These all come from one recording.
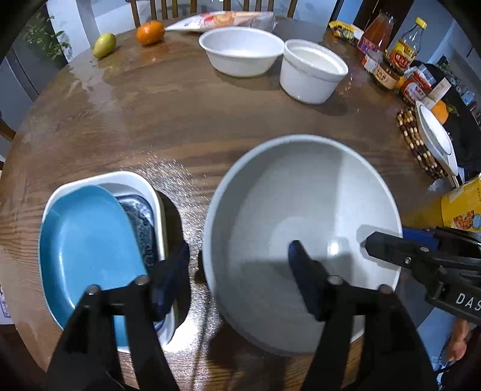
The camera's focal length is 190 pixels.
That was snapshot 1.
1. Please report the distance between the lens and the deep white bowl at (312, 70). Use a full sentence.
The picture puts the deep white bowl at (312, 70) at a depth of 5.9 in.
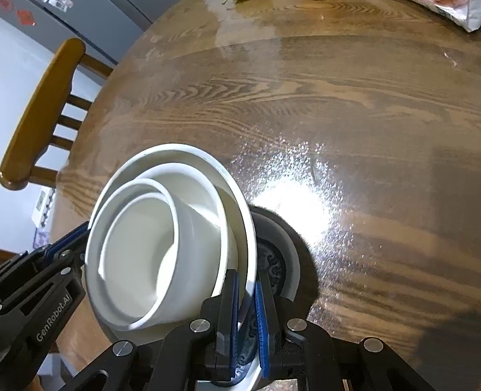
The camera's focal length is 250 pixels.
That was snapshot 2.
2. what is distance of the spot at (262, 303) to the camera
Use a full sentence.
The picture puts the spot at (262, 303) at a depth of 3.5 in.
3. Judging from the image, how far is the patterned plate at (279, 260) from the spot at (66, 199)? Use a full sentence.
As the crow flies, the patterned plate at (279, 260) to the spot at (66, 199) is 15.4 in.
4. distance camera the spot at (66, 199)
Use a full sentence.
In this image, the depth of the spot at (66, 199) is roughly 14.4 in.
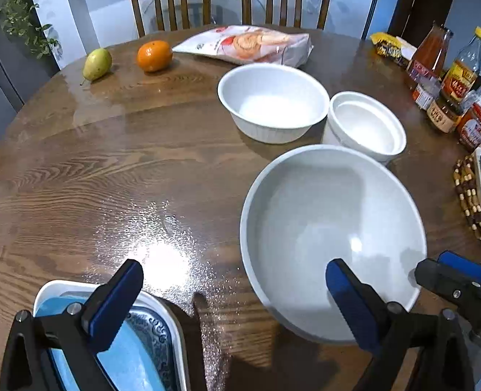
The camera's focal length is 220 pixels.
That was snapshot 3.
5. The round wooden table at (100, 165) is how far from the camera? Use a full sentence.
The camera's distance to the round wooden table at (100, 165) comes out to 8.6 in.
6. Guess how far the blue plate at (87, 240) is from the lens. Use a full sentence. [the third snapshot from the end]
Relative to the camera, the blue plate at (87, 240) sits at a depth of 4.6 in.
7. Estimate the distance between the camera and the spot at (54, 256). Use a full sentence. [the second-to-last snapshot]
From where the picture was taken, the spot at (54, 256) is about 5.2 in away.
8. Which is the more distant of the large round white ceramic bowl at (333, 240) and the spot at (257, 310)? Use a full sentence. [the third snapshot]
Of the large round white ceramic bowl at (333, 240) and the spot at (257, 310), the camera is farther from the large round white ceramic bowl at (333, 240).
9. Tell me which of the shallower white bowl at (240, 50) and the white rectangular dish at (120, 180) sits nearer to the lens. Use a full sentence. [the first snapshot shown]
Between the shallower white bowl at (240, 50) and the white rectangular dish at (120, 180), the one that comes first in depth is the white rectangular dish.
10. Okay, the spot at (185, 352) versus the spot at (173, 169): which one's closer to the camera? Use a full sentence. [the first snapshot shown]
Between the spot at (185, 352) and the spot at (173, 169), the one more in the foreground is the spot at (185, 352).
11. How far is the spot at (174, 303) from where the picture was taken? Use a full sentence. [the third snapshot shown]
Along the camera's viewing axis, the spot at (174, 303) is 6.1 in out.
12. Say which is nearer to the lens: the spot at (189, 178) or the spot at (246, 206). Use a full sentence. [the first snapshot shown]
Looking at the spot at (189, 178) and the spot at (246, 206), the camera sits closer to the spot at (246, 206).
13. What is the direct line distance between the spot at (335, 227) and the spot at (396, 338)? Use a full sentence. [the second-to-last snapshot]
From the spot at (335, 227) to the spot at (396, 338) it is 3.5 in.
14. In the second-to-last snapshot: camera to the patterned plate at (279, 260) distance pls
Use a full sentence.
From where the picture was taken, the patterned plate at (279, 260) is about 6.4 in away.
